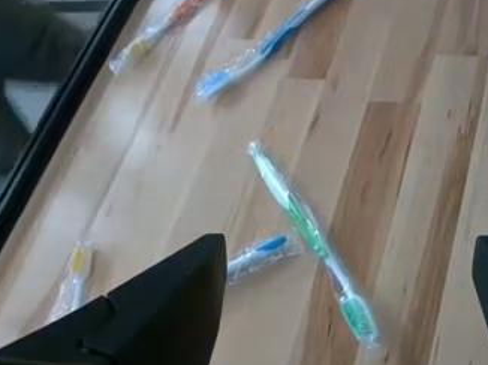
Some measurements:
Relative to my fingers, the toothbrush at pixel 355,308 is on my right.
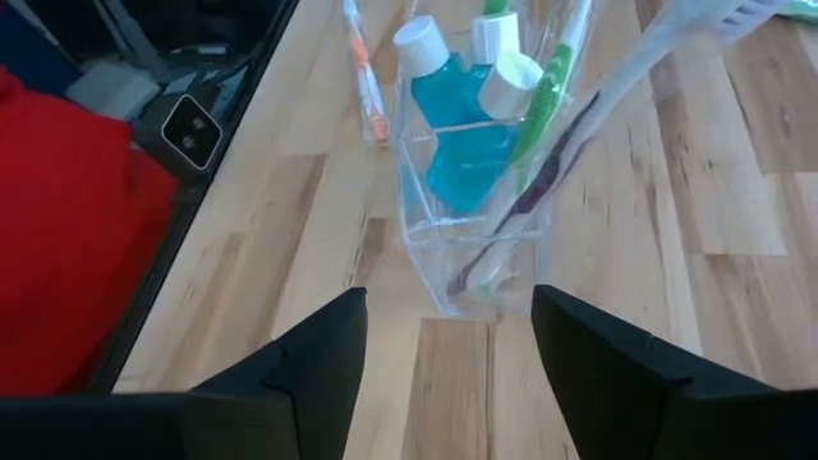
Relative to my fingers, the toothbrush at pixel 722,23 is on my right.
